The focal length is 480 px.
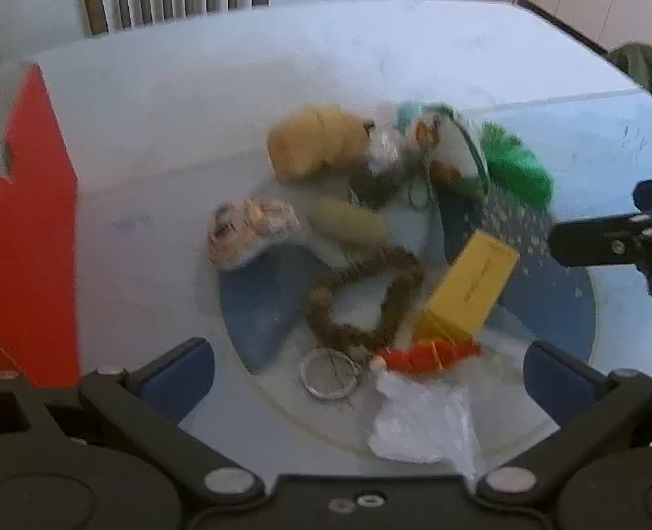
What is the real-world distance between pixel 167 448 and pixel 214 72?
43.7 centimetres

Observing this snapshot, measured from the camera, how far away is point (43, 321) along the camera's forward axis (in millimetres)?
205

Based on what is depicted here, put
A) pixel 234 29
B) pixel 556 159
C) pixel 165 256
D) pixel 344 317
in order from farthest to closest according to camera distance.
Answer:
1. pixel 234 29
2. pixel 556 159
3. pixel 165 256
4. pixel 344 317

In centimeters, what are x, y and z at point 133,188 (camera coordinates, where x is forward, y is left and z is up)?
(33.3, 14.4, 5.4)

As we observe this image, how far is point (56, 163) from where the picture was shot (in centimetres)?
28.1

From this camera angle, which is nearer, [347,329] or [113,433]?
[113,433]

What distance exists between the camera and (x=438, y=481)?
0.062m

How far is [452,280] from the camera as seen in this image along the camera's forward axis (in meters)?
0.248

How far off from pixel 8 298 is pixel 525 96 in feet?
1.542

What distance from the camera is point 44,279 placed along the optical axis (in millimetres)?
222

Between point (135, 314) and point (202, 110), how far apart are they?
0.684 feet

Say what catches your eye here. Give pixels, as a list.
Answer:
- metal ring (330, 375)
- crumpled clear wrapper (424, 426)

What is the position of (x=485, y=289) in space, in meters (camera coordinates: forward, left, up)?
(0.248, -0.085, -0.014)

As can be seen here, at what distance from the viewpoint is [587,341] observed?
260 mm

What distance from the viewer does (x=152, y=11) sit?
973mm

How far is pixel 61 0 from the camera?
91.5 cm

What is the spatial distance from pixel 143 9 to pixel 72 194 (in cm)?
86.4

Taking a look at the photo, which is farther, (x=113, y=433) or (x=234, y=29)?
(x=234, y=29)
